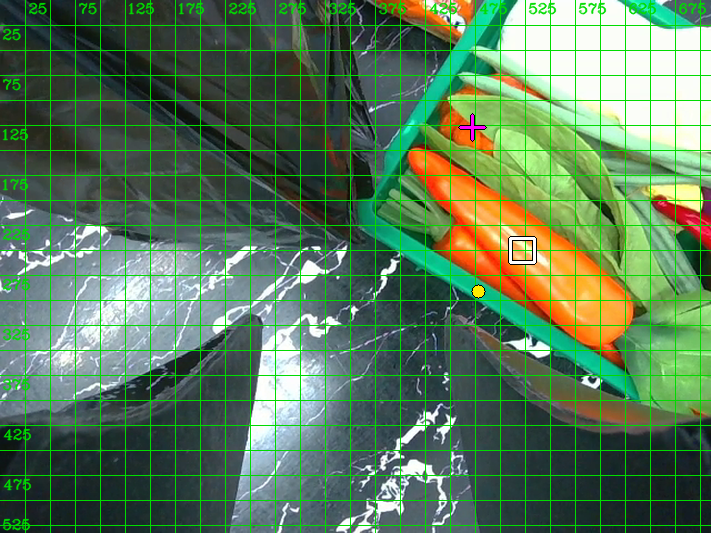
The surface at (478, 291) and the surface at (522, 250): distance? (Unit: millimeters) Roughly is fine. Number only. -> 38
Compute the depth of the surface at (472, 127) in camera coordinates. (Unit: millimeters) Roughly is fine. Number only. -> 286
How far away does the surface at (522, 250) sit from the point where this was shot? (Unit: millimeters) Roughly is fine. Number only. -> 272
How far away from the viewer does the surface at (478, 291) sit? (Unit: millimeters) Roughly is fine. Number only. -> 280
